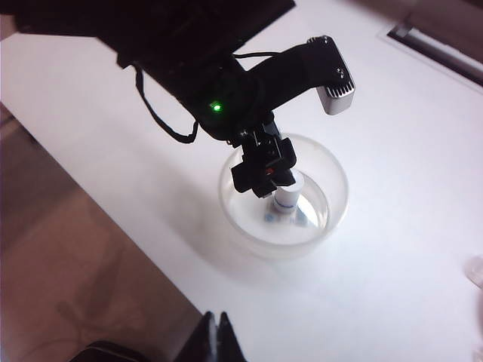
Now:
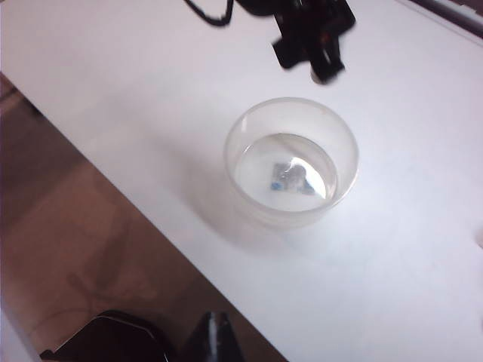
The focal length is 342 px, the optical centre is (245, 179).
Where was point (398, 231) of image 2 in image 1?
[389, 263]
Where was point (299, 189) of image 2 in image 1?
[292, 221]
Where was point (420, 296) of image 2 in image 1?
[412, 329]
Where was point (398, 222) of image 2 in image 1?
[388, 255]
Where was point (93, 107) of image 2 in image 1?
[92, 139]
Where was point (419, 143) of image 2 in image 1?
[408, 177]
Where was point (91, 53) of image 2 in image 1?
[92, 86]
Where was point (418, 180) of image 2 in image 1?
[407, 213]
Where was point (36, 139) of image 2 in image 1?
[32, 165]
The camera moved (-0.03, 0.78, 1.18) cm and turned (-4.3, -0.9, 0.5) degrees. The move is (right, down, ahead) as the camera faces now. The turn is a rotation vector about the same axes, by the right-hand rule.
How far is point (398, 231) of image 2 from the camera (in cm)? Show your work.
In image 1: (389, 263)
Lens distortion: small
Without the rotation = (389, 263) rotated by (4.3, 0.9, -0.5) degrees = (394, 235)
Disparity in x = 394 - 398 = -4 px, too small to triangulate
Estimated depth ≈ 42.4 cm
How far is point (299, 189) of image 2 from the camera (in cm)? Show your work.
In image 1: (292, 221)
Lens distortion: small
Without the rotation = (292, 221) rotated by (4.3, 0.9, -0.5) degrees = (297, 195)
Disparity in y = 195 - 189 = 6 px, too small to triangulate
Estimated depth ≈ 45.1 cm
